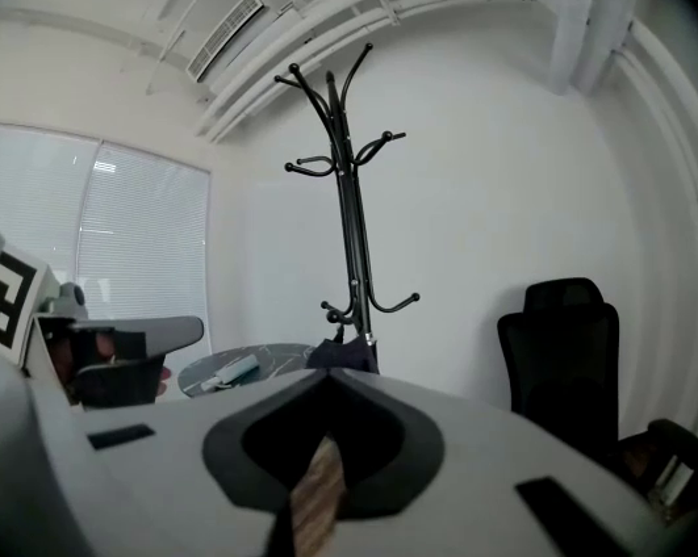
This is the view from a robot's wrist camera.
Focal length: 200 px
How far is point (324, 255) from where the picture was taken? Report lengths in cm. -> about 124.8 cm
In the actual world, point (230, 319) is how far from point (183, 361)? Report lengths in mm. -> about 558 mm
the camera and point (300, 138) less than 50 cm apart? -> no
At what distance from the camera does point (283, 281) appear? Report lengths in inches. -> about 55.9 in
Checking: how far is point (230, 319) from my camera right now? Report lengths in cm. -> about 161.9 cm
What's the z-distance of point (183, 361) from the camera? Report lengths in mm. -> about 1242 mm
